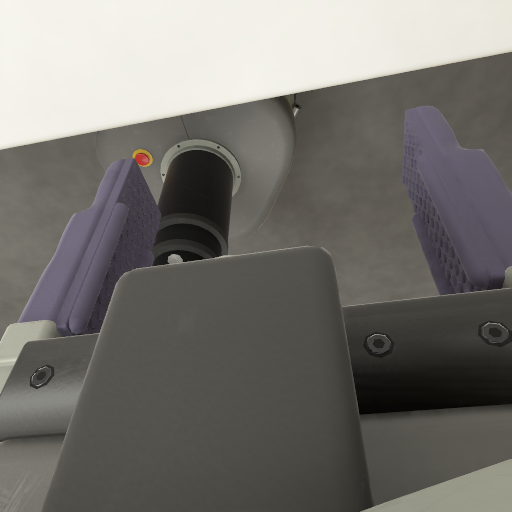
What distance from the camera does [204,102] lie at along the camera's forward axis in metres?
0.396

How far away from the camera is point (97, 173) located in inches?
52.69

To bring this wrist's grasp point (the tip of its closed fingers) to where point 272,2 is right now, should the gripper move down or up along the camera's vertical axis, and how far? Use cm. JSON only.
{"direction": "up", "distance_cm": 17.2}

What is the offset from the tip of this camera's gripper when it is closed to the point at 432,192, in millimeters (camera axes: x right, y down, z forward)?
(41, 16, -46)

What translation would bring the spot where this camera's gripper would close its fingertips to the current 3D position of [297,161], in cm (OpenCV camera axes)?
(12.4, -26.1, 114.1)

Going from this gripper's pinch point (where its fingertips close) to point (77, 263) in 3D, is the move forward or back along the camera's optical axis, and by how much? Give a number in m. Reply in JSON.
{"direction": "back", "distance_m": 0.041}

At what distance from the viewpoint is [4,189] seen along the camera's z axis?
138.9 cm

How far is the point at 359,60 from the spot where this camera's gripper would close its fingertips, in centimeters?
26.8

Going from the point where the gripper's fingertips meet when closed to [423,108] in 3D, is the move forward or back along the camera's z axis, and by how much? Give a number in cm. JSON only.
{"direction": "back", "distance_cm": 2.1}

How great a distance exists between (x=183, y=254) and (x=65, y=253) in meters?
0.633

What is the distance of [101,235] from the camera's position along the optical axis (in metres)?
0.122

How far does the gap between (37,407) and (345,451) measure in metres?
0.059

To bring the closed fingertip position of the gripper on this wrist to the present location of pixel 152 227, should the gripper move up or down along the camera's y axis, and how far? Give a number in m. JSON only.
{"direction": "down", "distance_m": 0.022}

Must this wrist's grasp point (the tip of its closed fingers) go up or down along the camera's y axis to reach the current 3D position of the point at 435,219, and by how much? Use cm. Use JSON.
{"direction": "down", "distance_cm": 2.2}

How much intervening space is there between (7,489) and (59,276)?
0.193 feet

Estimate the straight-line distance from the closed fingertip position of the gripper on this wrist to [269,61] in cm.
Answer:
25.5

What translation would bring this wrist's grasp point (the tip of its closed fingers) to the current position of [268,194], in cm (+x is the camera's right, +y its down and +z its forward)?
(2.7, -12.5, 91.2)

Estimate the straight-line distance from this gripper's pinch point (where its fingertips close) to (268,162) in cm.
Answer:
86.6

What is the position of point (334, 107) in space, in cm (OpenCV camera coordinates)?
(22.0, -41.7, 116.9)

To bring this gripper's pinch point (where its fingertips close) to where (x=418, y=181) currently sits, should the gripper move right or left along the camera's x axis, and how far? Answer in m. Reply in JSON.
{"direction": "right", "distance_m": 0.046}
